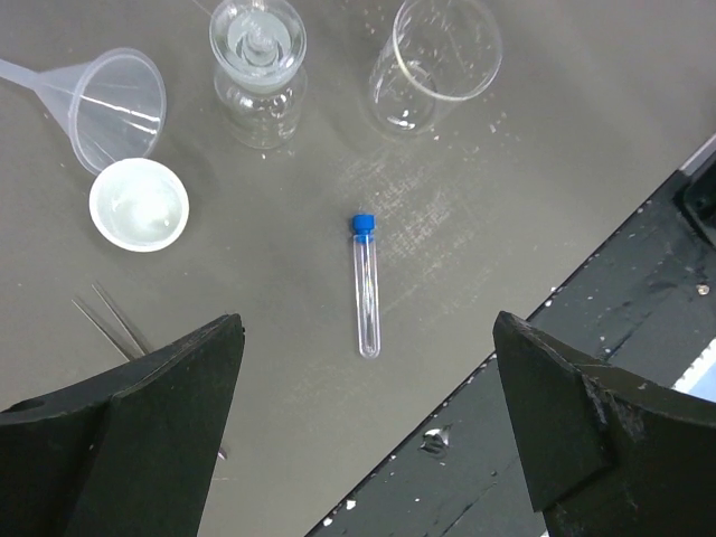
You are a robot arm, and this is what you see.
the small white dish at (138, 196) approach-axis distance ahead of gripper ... 8.7 cm.
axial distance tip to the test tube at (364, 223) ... 11.1 cm.
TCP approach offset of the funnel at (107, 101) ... 12.8 cm.
